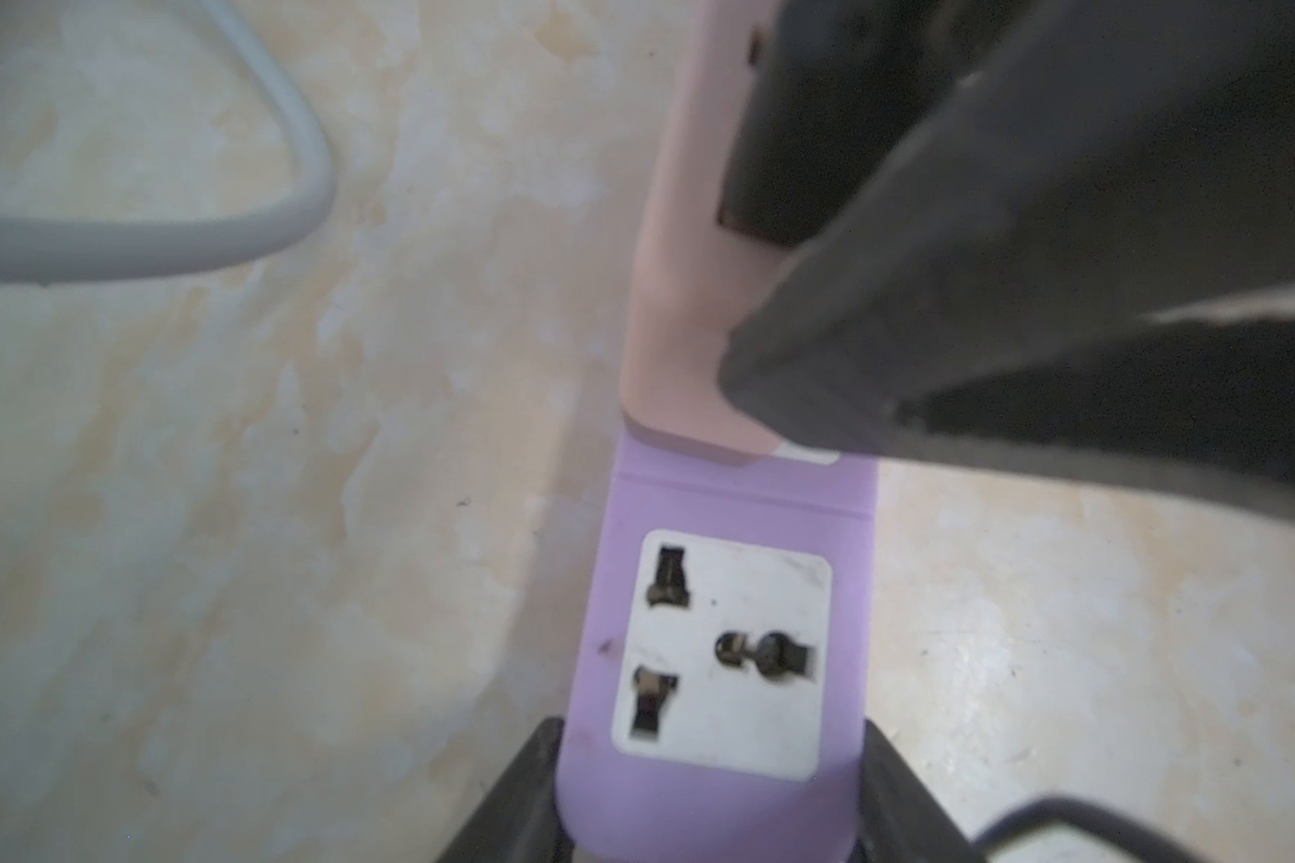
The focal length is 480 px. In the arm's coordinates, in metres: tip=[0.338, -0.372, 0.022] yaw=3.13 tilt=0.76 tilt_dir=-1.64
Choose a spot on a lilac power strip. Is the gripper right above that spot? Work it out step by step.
Lilac power strip: pixel (687, 795)
Going straight down, the gripper lands at: (683, 714)
Error right in the picture ≈ -0.001 m
Error up in the picture ≈ -0.005 m
Picture right, in the arm's axes = (cos(yaw), sin(yaw)) = (cos(3.13), sin(3.13)) = (-1.000, 0.012)
Picture up, in the arm's axes = (-sin(yaw), cos(yaw)) = (-0.012, -1.000)
Move = error right × picture right + error up × picture up = -0.001 × (-1.000, 0.012) + (-0.005) × (-0.012, -1.000) = (0.001, 0.005) m
Goal = tip + move = (0.338, -0.372) + (0.001, 0.005) = (0.339, -0.367) m
Distance to move = √(0.001² + 0.005²) = 0.005 m
Lined up (within 0.02 m)? 0.005 < 0.02, so yes
